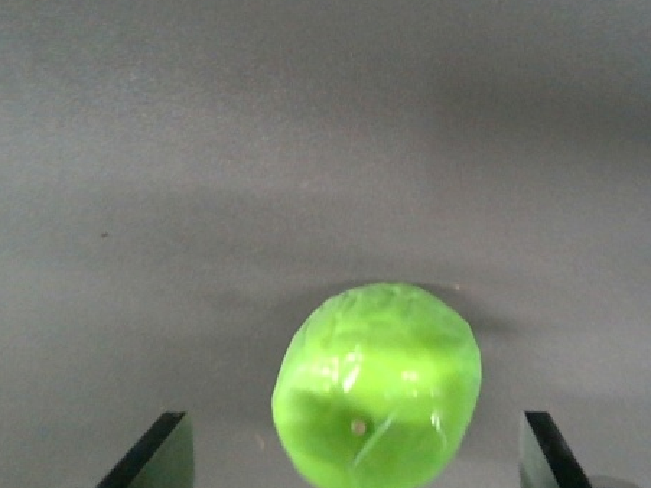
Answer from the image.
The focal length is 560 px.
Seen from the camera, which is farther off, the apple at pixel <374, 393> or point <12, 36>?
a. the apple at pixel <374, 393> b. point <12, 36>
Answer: b. point <12, 36>
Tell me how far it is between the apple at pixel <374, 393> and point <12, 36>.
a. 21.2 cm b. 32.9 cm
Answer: a. 21.2 cm
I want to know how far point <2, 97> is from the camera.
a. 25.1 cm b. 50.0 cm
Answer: a. 25.1 cm
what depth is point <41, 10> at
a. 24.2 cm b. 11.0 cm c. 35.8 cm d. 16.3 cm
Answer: a. 24.2 cm
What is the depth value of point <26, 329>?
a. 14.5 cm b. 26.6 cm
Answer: b. 26.6 cm
